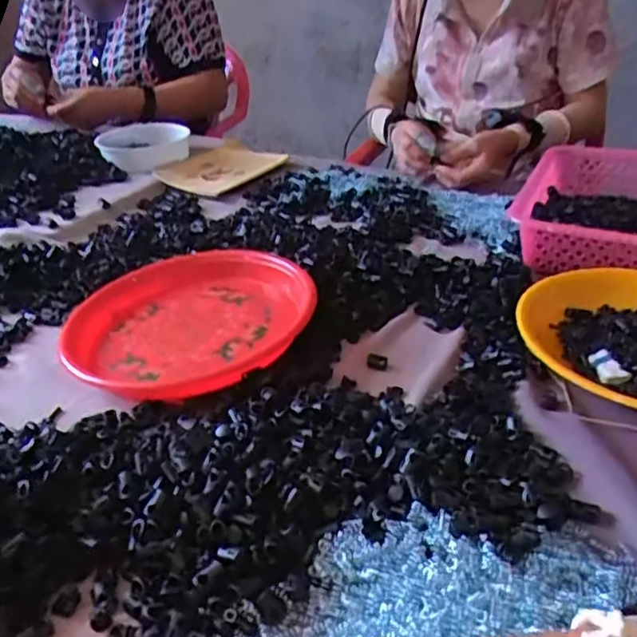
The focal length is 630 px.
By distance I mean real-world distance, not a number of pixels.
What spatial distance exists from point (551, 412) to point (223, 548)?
302 millimetres

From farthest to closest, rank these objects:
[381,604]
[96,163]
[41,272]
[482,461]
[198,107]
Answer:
[198,107]
[96,163]
[41,272]
[482,461]
[381,604]

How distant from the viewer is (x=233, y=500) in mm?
425

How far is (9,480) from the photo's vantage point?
0.437 m

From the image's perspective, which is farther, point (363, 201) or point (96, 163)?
point (96, 163)

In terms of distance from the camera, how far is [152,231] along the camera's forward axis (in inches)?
34.01

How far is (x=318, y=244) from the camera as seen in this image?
2.512 ft

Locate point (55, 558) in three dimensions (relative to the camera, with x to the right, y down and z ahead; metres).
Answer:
(-0.173, 0.158, 0.417)

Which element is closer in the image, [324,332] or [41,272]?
[324,332]

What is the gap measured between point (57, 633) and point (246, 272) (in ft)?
1.367

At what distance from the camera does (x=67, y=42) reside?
1.370m

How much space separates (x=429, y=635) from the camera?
357 mm

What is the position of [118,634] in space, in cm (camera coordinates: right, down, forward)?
(-12.2, 19.2, 38.6)

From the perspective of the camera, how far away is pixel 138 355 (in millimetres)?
630

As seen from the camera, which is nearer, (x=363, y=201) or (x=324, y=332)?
(x=324, y=332)

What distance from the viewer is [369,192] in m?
0.964

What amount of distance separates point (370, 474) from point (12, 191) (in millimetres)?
778

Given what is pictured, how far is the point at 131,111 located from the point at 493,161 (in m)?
0.721

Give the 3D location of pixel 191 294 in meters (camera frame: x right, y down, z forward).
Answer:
(-0.142, -0.027, 0.707)

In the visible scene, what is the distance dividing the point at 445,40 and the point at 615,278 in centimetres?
64.8

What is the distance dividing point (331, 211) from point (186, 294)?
32.4 cm

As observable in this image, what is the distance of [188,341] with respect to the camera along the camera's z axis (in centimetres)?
63.8

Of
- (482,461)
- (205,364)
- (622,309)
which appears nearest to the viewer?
(482,461)
